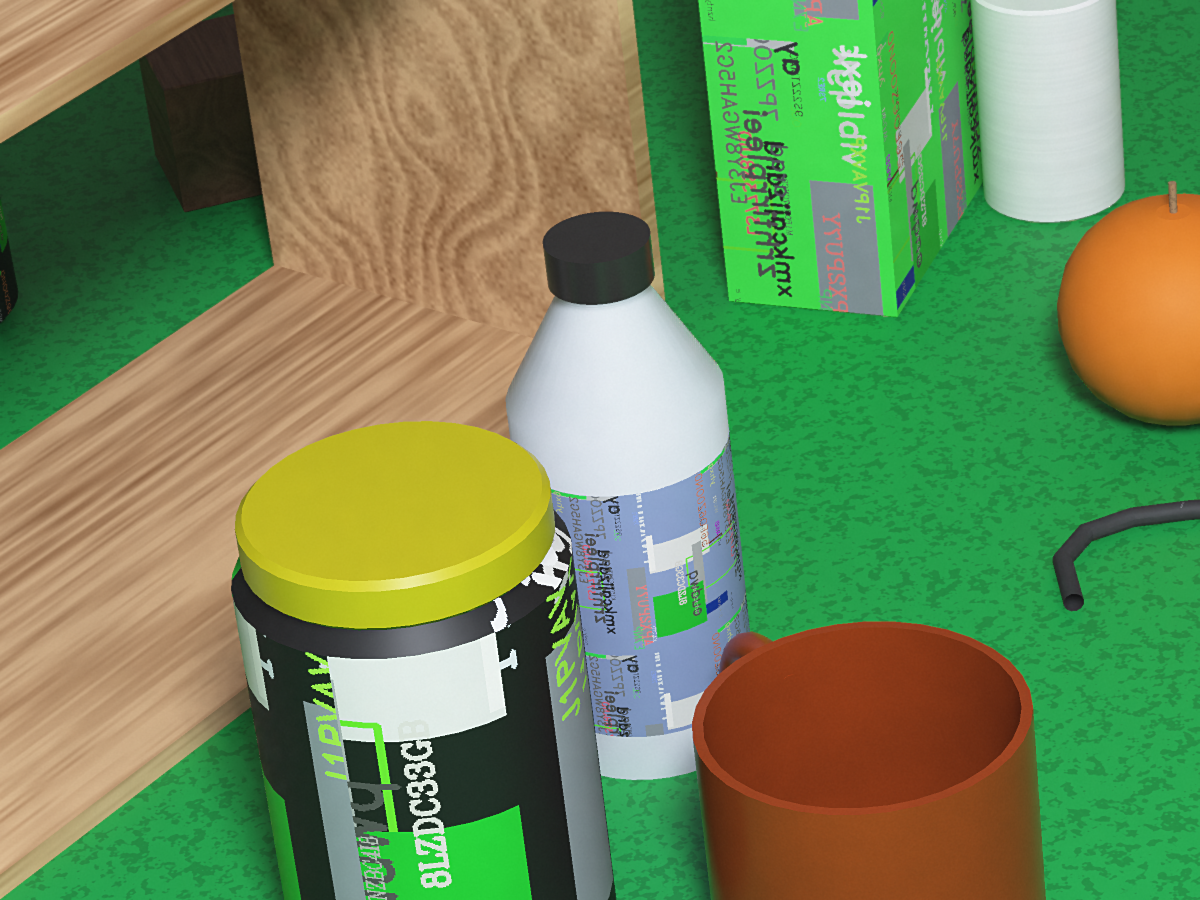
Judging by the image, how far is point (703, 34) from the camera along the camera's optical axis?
1.501 metres

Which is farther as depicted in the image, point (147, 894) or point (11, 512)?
point (11, 512)

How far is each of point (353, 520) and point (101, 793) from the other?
188 mm

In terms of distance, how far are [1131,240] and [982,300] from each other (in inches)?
4.76

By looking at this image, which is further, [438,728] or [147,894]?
[147,894]

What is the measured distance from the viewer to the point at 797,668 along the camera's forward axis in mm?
1235

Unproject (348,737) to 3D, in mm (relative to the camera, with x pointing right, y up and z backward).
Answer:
(-65, -74, -1171)

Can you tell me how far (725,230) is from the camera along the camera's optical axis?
5.045 ft

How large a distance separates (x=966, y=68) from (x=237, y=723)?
1.254 ft

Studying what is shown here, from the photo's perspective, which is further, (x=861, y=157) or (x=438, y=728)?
(x=861, y=157)

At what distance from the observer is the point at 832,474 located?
4.754 ft

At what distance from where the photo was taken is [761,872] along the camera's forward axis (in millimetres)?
1181

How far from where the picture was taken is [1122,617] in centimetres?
136.1

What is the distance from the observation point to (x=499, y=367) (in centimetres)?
151.5

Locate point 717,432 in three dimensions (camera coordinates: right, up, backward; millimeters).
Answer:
(33, 5, -1276)

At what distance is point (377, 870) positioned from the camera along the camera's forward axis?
1.191m

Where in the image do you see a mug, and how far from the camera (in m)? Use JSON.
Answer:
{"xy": [863, 751], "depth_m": 1.253}

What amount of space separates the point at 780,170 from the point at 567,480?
10.97 inches
